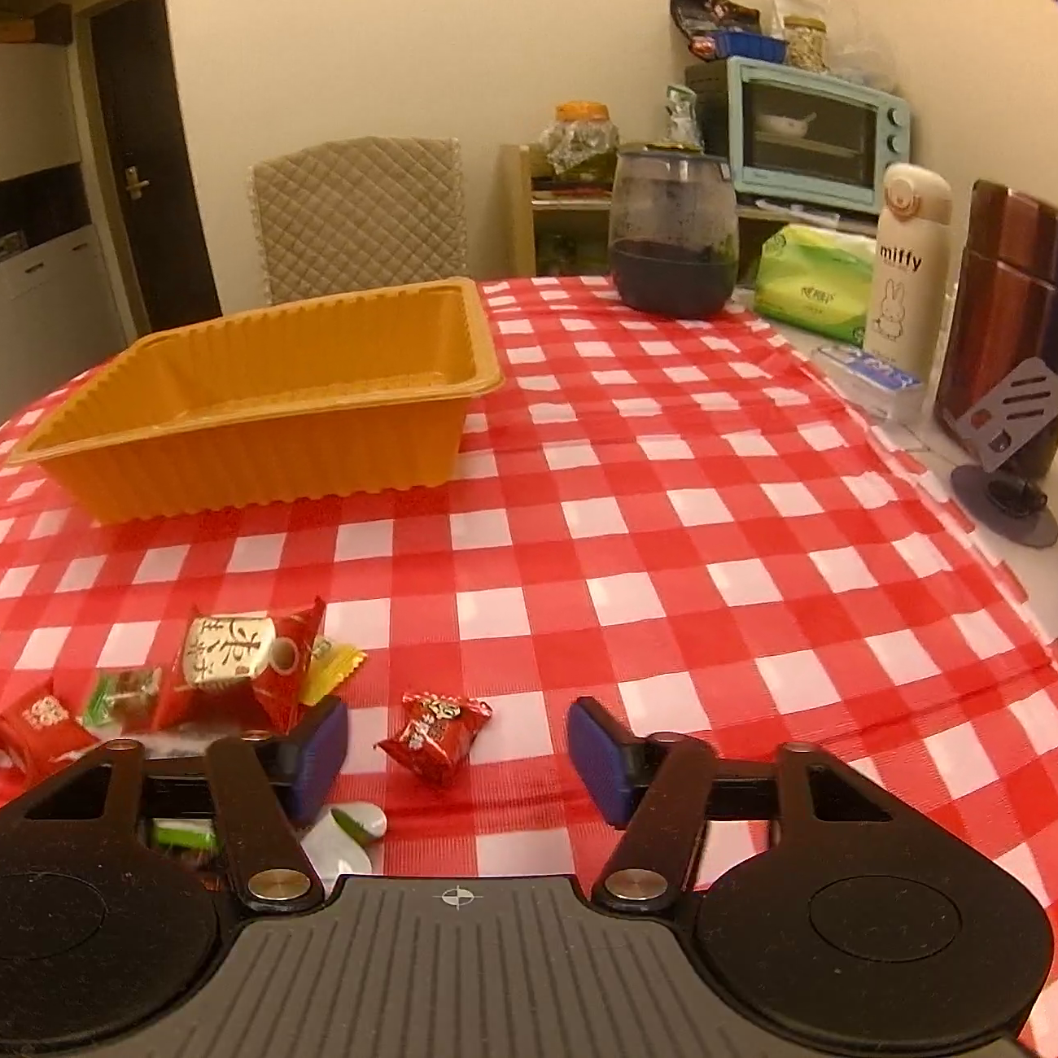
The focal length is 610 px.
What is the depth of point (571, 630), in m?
0.23
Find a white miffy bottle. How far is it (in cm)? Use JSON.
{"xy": [912, 262], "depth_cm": 32.3}
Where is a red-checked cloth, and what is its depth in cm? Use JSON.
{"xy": [668, 526], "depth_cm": 27.3}
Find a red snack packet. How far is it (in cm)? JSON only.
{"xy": [438, 736], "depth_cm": 17.9}
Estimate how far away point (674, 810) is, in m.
0.07
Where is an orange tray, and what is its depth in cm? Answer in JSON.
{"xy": [194, 435], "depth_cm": 26.7}
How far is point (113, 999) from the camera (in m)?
0.04
